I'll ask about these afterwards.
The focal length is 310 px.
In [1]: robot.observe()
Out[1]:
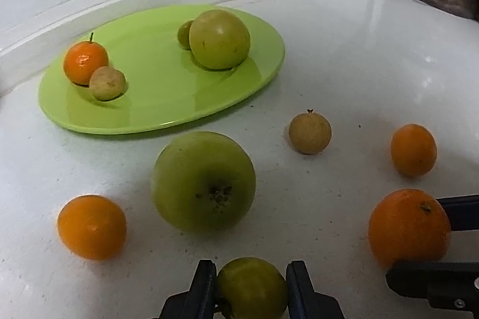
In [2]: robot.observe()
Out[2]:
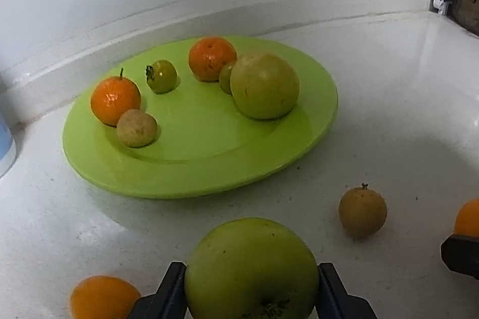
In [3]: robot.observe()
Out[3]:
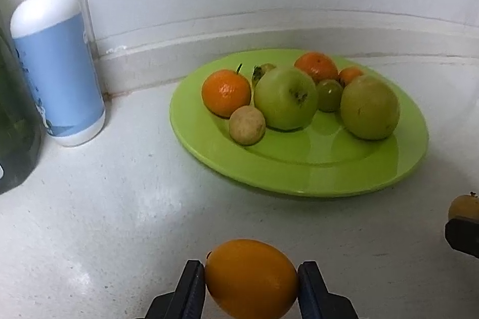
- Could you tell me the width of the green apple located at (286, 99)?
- About 5.0 cm, judging by the image.
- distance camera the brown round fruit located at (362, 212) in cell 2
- Its depth is about 15.0 cm.
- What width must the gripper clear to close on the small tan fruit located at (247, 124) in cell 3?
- The small tan fruit located at (247, 124) in cell 3: about 2.9 cm.
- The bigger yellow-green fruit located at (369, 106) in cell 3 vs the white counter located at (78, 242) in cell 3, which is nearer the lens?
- the white counter
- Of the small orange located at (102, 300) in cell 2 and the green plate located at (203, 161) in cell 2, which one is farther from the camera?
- The green plate is deeper.
